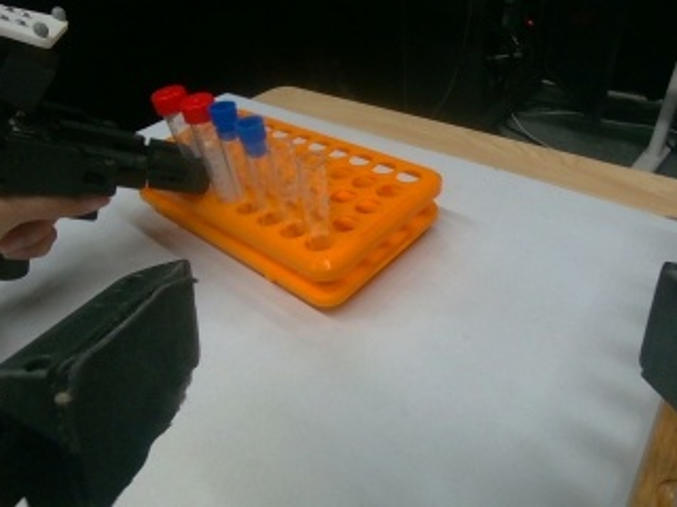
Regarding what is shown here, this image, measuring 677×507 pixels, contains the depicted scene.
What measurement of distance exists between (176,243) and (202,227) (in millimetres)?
37

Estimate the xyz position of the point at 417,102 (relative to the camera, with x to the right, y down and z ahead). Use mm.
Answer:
(280, -531, 1596)

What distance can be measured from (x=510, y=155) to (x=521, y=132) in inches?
57.85

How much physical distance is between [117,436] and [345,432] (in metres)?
0.18

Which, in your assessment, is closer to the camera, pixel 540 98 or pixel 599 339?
pixel 599 339

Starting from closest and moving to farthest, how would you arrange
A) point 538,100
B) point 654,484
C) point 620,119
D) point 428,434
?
point 654,484 → point 428,434 → point 620,119 → point 538,100

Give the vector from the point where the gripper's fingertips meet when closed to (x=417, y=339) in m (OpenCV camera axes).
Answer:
(0.030, 0.044, 0.159)

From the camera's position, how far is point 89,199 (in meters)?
0.28

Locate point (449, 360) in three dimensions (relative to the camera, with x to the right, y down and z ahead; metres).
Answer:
(0.063, 0.060, 0.256)

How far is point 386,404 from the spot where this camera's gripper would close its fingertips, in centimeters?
14.8

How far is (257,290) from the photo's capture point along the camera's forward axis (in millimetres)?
321

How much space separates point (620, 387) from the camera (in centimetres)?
22.7

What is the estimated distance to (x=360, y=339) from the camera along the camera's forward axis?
0.28 metres

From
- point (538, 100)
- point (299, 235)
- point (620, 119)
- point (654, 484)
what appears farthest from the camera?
point (538, 100)

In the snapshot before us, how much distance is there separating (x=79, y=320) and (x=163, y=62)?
128.8cm

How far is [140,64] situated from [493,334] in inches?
45.32

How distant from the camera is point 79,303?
33.6 cm

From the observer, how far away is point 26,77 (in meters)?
0.25

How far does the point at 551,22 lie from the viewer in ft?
5.88

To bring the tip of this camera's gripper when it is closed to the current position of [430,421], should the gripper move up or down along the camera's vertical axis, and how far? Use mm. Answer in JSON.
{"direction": "down", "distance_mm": 78}

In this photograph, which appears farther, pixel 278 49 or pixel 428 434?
pixel 278 49

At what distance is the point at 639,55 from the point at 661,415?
6.671ft

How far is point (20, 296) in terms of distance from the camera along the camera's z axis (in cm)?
35.0

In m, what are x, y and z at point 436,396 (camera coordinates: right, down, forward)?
(0.052, 0.075, 0.239)

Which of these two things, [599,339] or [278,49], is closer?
[599,339]

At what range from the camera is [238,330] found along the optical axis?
0.29 metres

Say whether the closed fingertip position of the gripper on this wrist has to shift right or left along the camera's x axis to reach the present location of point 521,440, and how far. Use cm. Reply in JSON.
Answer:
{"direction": "right", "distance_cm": 7.1}
